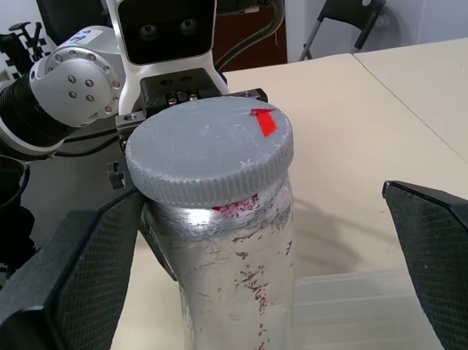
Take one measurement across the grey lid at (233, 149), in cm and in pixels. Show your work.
Physical size ≈ 4.3 cm
Opposite edges: (127, 163), (292, 142)
Apparent size = sqrt((292 - 127)^2 + (163 - 142)^2) = 166 px
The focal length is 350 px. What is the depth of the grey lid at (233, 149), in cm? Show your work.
Depth = focal length * physical size / apparent size = 350 * 4.3 / 166 = 9.1 cm
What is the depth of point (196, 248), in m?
0.094
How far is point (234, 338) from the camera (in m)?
0.109
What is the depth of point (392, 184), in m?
0.098
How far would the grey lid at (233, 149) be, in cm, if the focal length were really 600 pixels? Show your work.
Depth = focal length * physical size / apparent size = 600 * 4.3 / 166 = 15.5 cm
